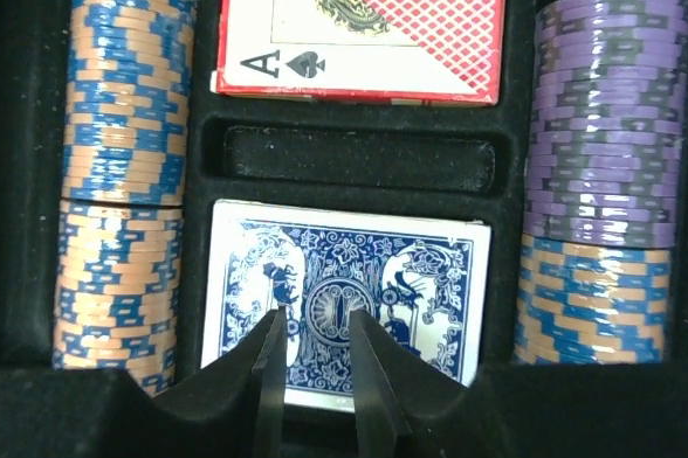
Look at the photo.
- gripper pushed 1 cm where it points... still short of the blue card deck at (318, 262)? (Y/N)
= Y
